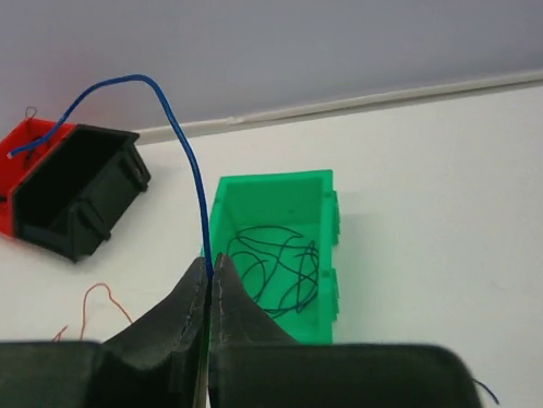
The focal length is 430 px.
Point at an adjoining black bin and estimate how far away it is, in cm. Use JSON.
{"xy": [48, 196], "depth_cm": 59.8}
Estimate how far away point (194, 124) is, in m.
0.695
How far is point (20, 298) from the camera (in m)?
0.538
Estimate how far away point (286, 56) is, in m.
0.593
